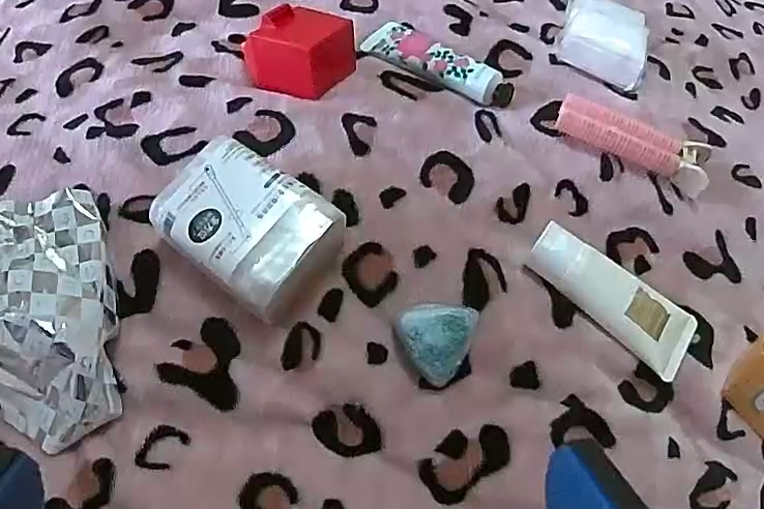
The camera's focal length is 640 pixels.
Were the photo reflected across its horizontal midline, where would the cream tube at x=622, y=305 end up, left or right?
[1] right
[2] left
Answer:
[1] right
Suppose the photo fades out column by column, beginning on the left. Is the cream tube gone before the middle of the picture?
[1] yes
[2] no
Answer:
[2] no
